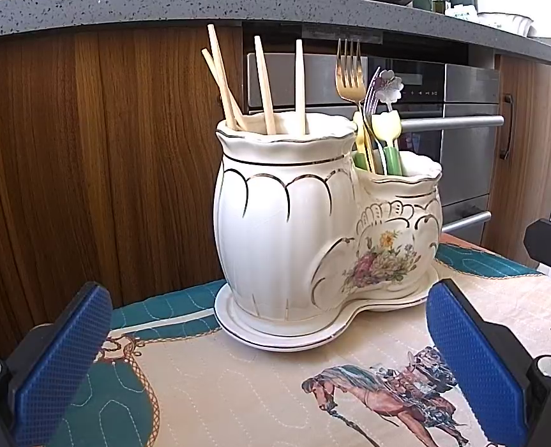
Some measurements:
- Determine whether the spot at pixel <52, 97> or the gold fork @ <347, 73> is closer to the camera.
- The gold fork @ <347, 73> is nearer.
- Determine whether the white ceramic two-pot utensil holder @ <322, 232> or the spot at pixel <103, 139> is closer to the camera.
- The white ceramic two-pot utensil holder @ <322, 232> is nearer.
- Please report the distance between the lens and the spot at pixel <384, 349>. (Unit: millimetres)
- 265 millimetres from the camera.
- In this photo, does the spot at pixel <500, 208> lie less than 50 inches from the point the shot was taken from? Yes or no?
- Yes.
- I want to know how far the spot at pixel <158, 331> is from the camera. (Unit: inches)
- Approximately 10.8 inches.
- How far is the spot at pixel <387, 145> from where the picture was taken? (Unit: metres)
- 0.308 metres from the camera.
